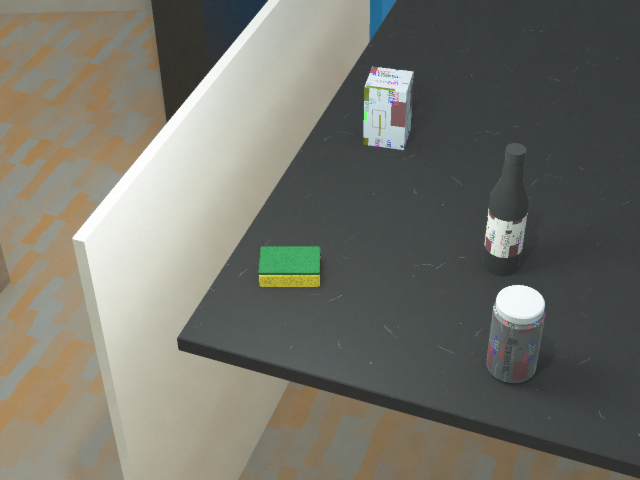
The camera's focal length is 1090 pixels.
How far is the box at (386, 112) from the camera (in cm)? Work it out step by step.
Physical size ≈ 14.3 cm
Endpoints: (385, 147), (389, 69)
Size in pixels = √((389 − 385)² + (147 − 69)²) = 78 px
Distance = focal length × physical size / size in pixels = 1090 × 14.3 / 78 = 199.8 cm
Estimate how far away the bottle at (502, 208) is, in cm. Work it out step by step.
Physical size ≈ 5.8 cm
Endpoints: (489, 207), (527, 211)
Size in pixels = √((527 − 489)² + (211 − 207)²) = 38 px
Distance = focal length × physical size / size in pixels = 1090 × 5.8 / 38 = 166.4 cm
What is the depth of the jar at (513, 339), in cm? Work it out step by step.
Physical size ≈ 14.4 cm
Endpoints: (507, 381), (523, 286)
Size in pixels = √((523 − 507)² + (381 − 286)²) = 96 px
Distance = focal length × physical size / size in pixels = 1090 × 14.4 / 96 = 163.5 cm
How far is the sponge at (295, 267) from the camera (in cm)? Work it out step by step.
Physical size ≈ 9.5 cm
Endpoints: (259, 267), (319, 267)
Size in pixels = 319 − 259 = 60 px
Distance = focal length × physical size / size in pixels = 1090 × 9.5 / 60 = 172.6 cm
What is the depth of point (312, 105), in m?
2.446
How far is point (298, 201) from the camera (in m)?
1.906
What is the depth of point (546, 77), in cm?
219.0
